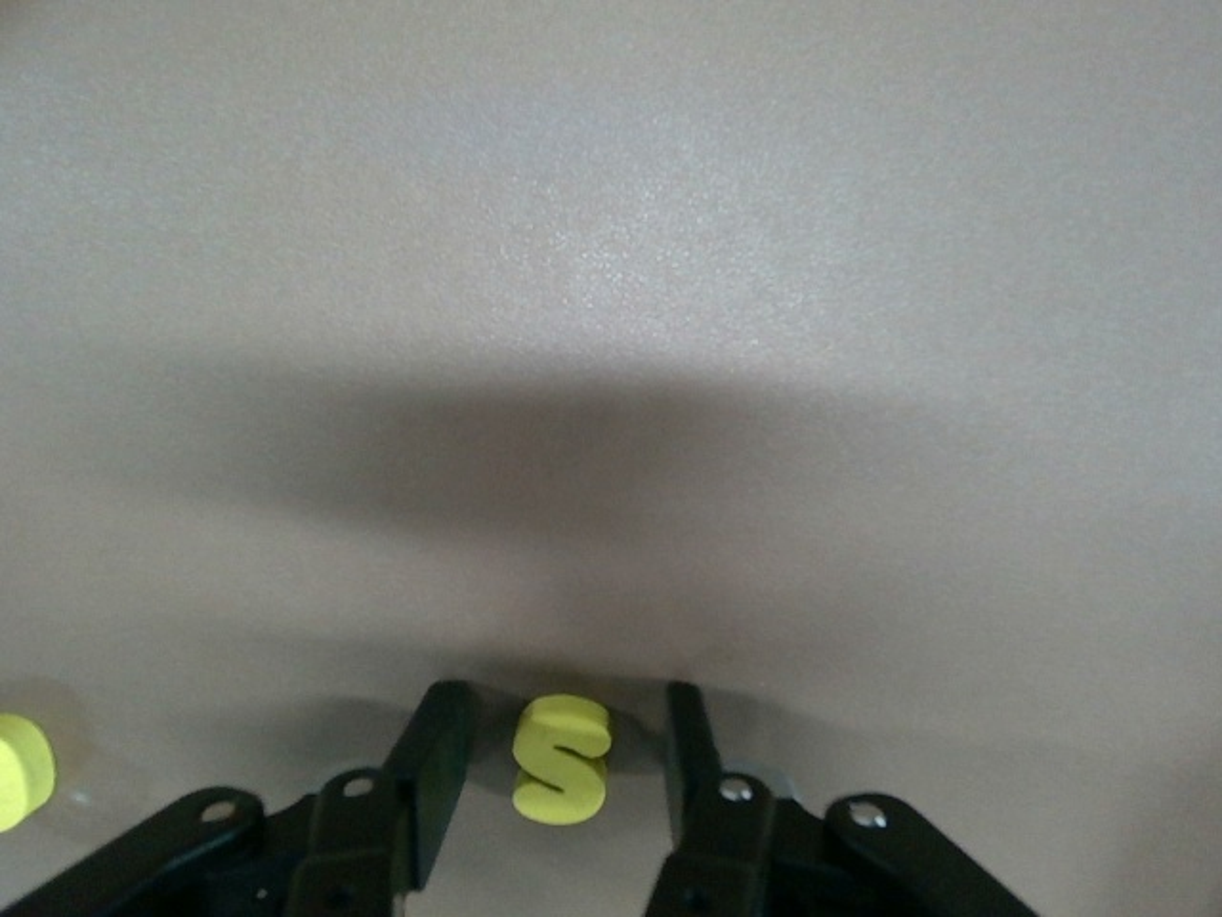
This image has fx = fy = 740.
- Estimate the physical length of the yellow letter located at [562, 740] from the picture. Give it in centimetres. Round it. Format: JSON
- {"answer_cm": 3}
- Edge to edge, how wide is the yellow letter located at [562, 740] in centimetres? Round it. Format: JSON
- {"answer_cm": 2}
